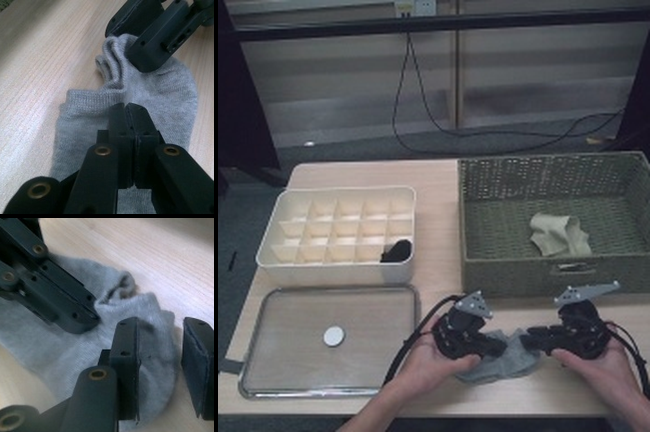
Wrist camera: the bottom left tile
nearer item, point 145,416 vs point 36,265:
point 145,416
nearer item, point 156,351 vs point 74,332:
point 156,351
nearer item, point 65,272 vs point 167,402:
point 167,402
dist point 167,402 to point 55,396:
0.06 m
estimated depth of the grey sock at pixel 73,339:
0.13 m
point 55,396 camera depth:
0.13 m
real distance the grey sock at pixel 73,339 to point 145,416:
0.06 m
